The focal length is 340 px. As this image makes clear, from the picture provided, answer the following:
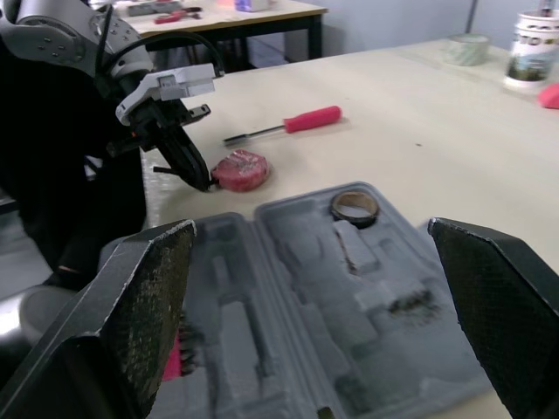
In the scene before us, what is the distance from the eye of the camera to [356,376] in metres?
0.194

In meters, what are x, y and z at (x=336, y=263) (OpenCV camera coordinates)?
(0.042, 0.037, 0.264)

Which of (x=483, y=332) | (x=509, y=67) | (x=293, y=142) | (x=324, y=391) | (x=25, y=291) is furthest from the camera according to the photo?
(x=509, y=67)

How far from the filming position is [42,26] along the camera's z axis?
29.9 cm

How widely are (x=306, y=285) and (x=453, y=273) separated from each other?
16.7 cm

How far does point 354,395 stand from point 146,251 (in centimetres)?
16.1

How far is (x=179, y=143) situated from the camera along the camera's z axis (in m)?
0.348

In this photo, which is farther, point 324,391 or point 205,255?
point 205,255

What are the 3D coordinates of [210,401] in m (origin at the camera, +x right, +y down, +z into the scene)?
(-0.039, 0.103, 0.190)

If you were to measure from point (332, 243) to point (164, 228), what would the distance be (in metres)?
0.212

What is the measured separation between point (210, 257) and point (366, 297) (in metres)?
0.130

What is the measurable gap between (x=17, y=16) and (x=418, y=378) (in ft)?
1.397

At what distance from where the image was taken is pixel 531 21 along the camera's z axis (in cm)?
51.9

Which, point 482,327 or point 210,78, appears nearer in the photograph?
point 482,327

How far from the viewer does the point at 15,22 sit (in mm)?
301

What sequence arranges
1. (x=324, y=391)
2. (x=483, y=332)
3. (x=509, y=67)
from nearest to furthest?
(x=483, y=332) < (x=324, y=391) < (x=509, y=67)

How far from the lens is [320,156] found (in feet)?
1.403

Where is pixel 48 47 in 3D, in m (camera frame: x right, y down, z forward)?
(-0.216, -0.155, 0.315)

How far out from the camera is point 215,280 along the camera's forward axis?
0.866 ft

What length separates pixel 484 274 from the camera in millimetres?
75

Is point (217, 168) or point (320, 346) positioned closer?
point (320, 346)

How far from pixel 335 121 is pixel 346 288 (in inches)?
12.66

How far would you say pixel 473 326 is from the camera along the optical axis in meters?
0.080
